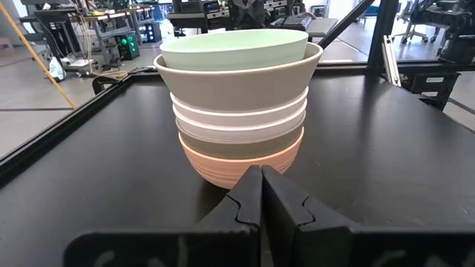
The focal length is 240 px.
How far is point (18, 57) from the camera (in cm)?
547.7
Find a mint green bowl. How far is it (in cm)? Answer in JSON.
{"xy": [246, 49], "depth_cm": 18.3}
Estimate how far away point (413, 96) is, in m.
0.546
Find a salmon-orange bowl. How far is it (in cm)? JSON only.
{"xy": [221, 170], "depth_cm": 22.8}
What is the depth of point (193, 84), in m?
0.191
